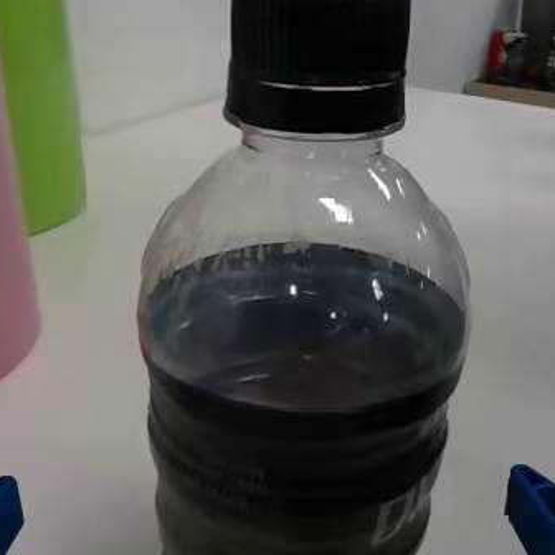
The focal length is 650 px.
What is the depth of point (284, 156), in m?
0.11
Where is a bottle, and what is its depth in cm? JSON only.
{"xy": [304, 339], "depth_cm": 10.9}
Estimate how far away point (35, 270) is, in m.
0.42
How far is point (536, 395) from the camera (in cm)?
30.5
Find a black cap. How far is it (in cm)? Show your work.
Pixel: (309, 56)
Opposite edges: (232, 49), (405, 60)
Size in pixels = sqrt((405 - 232)^2 + (60 - 49)^2) = 173 px
Actual size: about 2.8 cm
Distance from the camera = focal length * actual size / size in pixels = 650 * 2.8 / 173 = 10.5 cm
